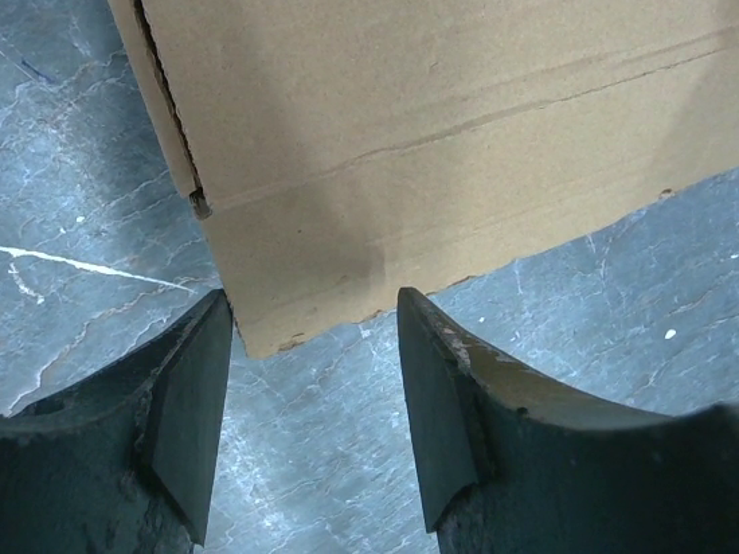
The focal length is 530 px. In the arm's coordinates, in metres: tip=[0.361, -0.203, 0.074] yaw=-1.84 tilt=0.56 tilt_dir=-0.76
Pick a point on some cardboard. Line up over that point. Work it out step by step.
Cardboard: at (421, 97)
Going straight down, the gripper lands at: (308, 298)
Offset right in the image ~ 0.025 m
Offset up in the image ~ 0.057 m
Image right, in the arm's axes = (cos(yaw), sin(yaw)) = (cos(-1.84), sin(-1.84)) = (-0.266, -0.964)
Image up, in the arm's axes = (-sin(yaw), cos(yaw)) = (0.964, -0.266)
Move = offset right * image right + offset up * image up = 0.025 * (-0.266, -0.964) + 0.057 * (0.964, -0.266) = (0.048, -0.039) m
Target = tip + move = (0.361, -0.203) + (0.048, -0.039) = (0.409, -0.242) m
Distance to move = sqrt(0.048**2 + (-0.039)**2) = 0.062 m
Lined up before moving (within 0.02 m)? 0.062 >= 0.02, so no
